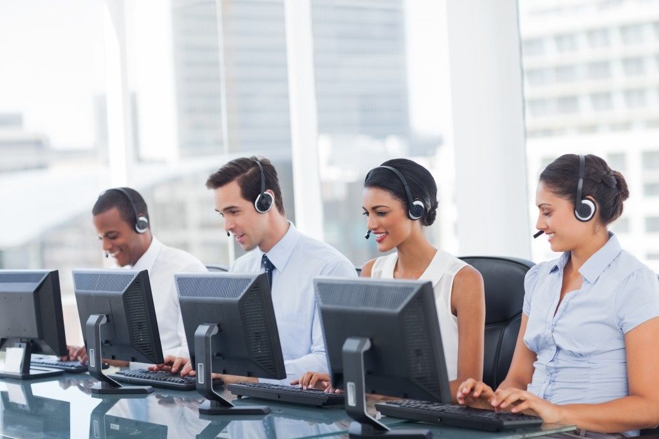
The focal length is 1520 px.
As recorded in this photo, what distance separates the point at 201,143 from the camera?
31.8ft

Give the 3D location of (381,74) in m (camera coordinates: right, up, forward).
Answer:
(0.29, 0.80, 8.41)

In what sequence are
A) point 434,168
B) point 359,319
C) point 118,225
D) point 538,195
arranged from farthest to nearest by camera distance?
point 434,168, point 118,225, point 538,195, point 359,319

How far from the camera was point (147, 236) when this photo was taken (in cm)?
658

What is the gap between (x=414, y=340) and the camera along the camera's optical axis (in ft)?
10.7

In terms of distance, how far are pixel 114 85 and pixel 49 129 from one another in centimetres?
50

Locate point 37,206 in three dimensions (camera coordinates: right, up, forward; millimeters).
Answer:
(-1871, 87, 9716)

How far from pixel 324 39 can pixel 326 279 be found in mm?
5267

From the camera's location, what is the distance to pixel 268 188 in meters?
5.53

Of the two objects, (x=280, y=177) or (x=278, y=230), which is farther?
(x=280, y=177)

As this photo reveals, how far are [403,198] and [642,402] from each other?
48.4 inches

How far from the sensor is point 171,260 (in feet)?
21.4

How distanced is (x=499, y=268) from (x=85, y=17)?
17.3ft

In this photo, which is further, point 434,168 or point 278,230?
point 434,168

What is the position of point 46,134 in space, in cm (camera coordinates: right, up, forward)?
(-179, 54, 958)

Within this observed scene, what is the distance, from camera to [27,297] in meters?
5.40

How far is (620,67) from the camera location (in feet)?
20.6

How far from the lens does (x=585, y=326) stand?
13.0ft

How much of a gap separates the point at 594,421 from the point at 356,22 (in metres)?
5.28

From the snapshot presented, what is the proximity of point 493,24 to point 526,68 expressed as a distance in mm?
291

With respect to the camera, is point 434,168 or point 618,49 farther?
point 434,168

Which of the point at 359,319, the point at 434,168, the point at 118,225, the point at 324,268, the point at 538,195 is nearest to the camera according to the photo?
the point at 359,319

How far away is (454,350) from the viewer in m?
4.54
